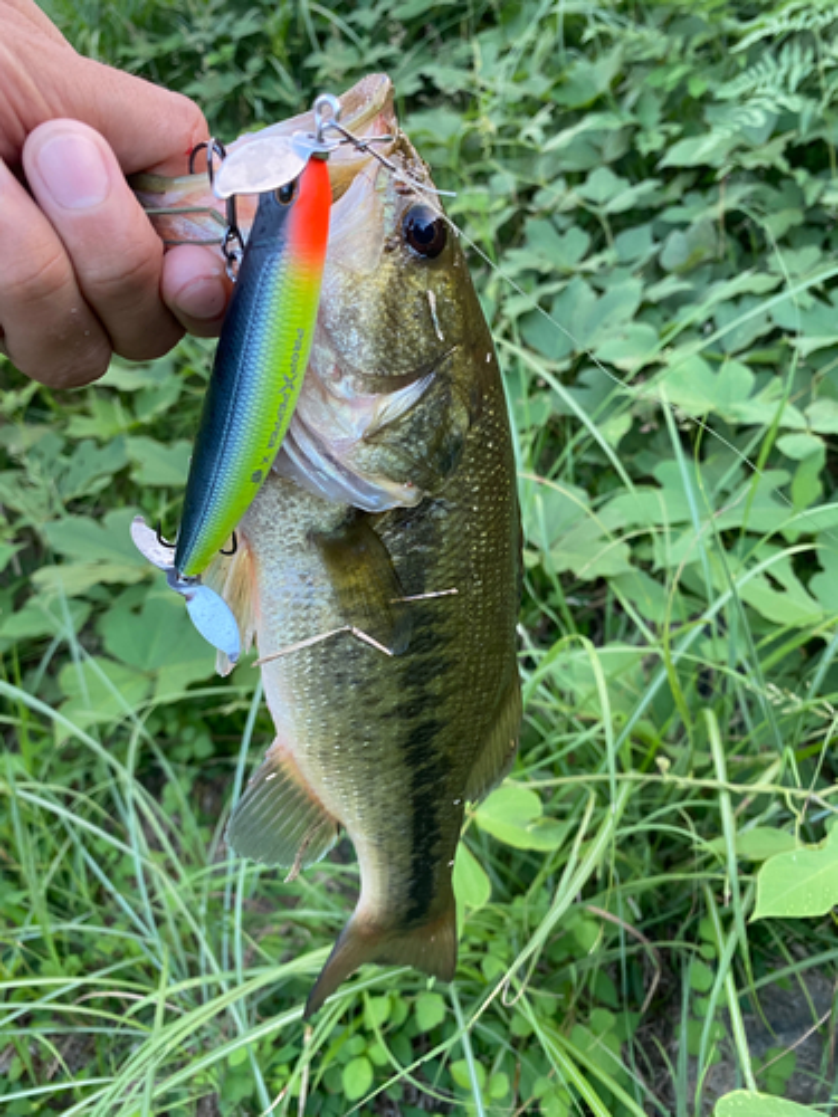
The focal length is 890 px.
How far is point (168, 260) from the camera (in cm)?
20.4
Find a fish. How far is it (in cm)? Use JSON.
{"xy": [381, 573], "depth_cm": 20.3}
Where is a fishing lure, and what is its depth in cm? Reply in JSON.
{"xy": [253, 354], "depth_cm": 15.9}
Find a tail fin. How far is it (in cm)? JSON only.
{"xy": [387, 952], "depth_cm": 25.0}
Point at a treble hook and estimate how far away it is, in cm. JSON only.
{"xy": [231, 204], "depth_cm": 16.9}
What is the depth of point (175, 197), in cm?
19.8
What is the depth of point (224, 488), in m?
0.169
